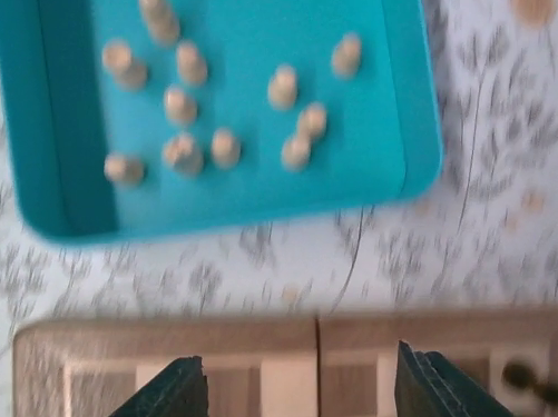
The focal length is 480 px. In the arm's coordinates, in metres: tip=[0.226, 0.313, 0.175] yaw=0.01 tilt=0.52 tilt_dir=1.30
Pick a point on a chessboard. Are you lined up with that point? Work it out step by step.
Chessboard: at (297, 371)
Going straight down, the gripper lands at: (267, 292)
Error right in the picture ≈ 0.013 m
Error up in the picture ≈ -0.036 m
Picture right, in the arm's axes = (cos(yaw), sin(yaw)) = (cos(0.01), sin(0.01)) = (1.000, 0.010)
Picture up, in the arm's axes = (-sin(yaw), cos(yaw)) = (-0.010, 1.000)
Move = error right × picture right + error up × picture up = 0.013 × (1.000, 0.010) + (-0.036) × (-0.010, 1.000) = (0.013, -0.036) m
Target = tip + move = (0.226, 0.313) + (0.013, -0.036) = (0.239, 0.277) m
Distance to move = √(0.013² + (-0.036)²) = 0.038 m
Lined up (within 0.02 m)? 0.038 ≥ 0.02, so no
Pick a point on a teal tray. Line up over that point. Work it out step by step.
Teal tray: at (268, 16)
Going straight down, the gripper lands at: (267, 292)
Error right in the picture ≈ 0.001 m
Error up in the picture ≈ 0.151 m
Picture right, in the arm's axes = (cos(yaw), sin(yaw)) = (cos(0.01), sin(0.01)) = (1.000, 0.010)
Picture up, in the arm's axes = (-sin(yaw), cos(yaw)) = (-0.010, 1.000)
Move = error right × picture right + error up × picture up = 0.001 × (1.000, 0.010) + 0.151 × (-0.010, 1.000) = (-0.001, 0.151) m
Target = tip + move = (0.226, 0.313) + (-0.001, 0.151) = (0.225, 0.464) m
Distance to move = √((-0.001)² + 0.151²) = 0.151 m
Lined up to begin with (within 0.02 m)? 0.151 ≥ 0.02, so no
